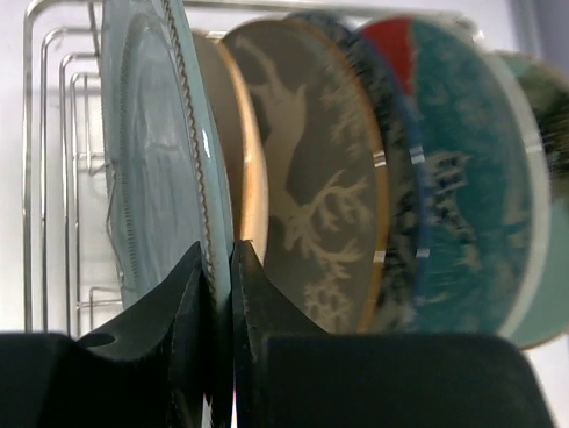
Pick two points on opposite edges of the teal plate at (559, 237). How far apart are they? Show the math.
Real size: about 15.0 cm
Opposite edges: (550, 67), (565, 330)
Size in pixels = sqrt((565 - 550)^2 + (330 - 67)^2) = 263 px
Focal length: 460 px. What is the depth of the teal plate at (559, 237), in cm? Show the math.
Distance from the camera = focal length * real size / size in pixels = 460 * 15.0 / 263 = 26.2 cm
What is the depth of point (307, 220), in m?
0.239
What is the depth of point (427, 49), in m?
0.249
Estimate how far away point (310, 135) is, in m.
0.235
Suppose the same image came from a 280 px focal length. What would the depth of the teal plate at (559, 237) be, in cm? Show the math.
Distance from the camera = focal length * real size / size in pixels = 280 * 15.0 / 263 = 16.0 cm
